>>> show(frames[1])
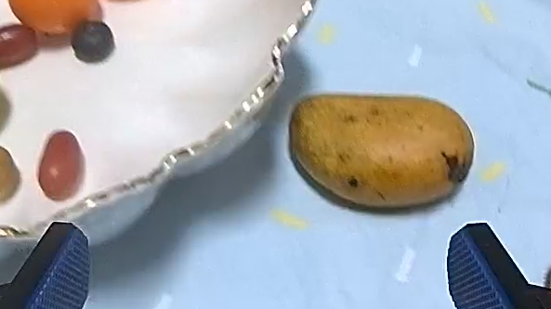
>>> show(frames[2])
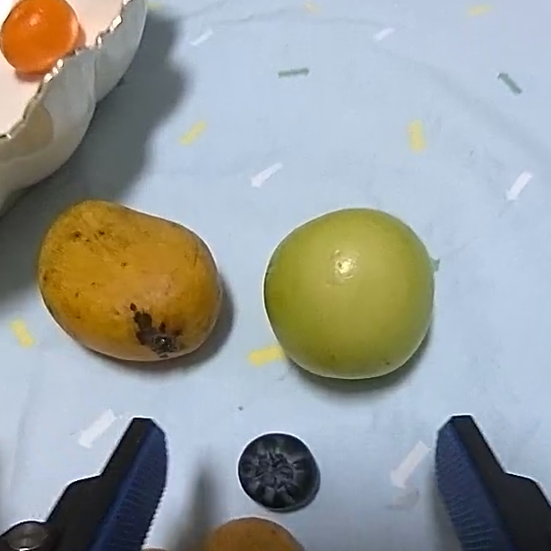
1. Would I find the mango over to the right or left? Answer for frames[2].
left
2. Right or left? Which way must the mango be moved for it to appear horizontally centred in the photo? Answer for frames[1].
left
